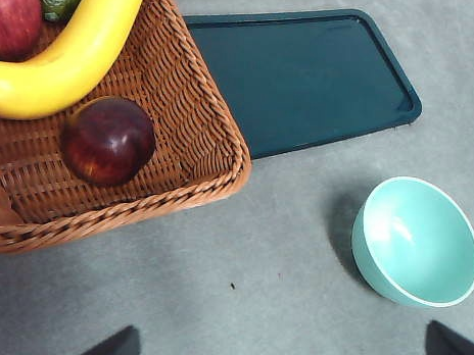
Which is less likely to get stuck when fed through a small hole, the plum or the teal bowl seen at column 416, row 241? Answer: The plum
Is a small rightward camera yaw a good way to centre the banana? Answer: No
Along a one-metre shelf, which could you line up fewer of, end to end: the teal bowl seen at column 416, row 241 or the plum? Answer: The teal bowl
